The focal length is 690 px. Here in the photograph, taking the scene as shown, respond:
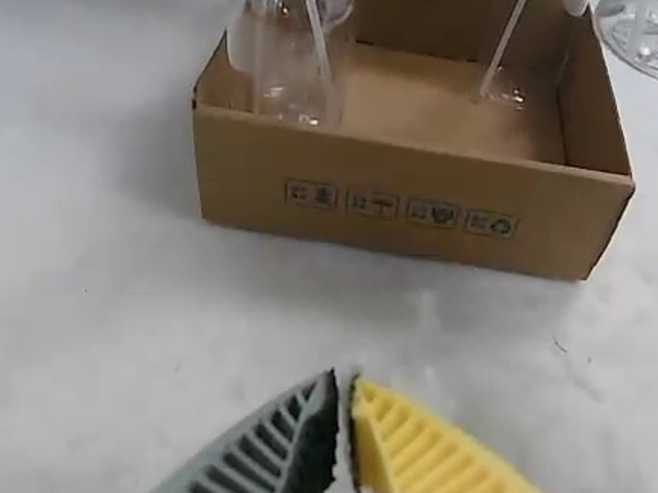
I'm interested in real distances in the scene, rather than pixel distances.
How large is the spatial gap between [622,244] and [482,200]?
7.6 cm

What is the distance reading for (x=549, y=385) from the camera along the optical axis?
24.6cm

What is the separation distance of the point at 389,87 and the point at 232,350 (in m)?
0.201

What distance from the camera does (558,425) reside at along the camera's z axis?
23.5 cm

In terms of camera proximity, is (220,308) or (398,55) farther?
(398,55)

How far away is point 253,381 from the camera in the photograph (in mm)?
249

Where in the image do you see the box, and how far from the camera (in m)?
(384, 192), 0.281 m

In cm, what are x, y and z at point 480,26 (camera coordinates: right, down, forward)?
(9.1, -13.2, 40.7)

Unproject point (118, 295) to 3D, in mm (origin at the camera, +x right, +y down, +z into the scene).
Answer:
(-81, 19, 276)

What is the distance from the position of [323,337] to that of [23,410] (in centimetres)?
10.4

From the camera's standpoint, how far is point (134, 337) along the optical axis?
0.861 feet

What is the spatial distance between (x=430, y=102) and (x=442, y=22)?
2.33 inches

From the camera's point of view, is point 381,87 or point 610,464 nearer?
point 610,464

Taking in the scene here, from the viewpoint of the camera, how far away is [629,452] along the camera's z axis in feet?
0.747

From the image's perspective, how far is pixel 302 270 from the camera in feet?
0.944

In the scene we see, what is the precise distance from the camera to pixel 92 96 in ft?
1.207

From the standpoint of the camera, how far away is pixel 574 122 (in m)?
0.351
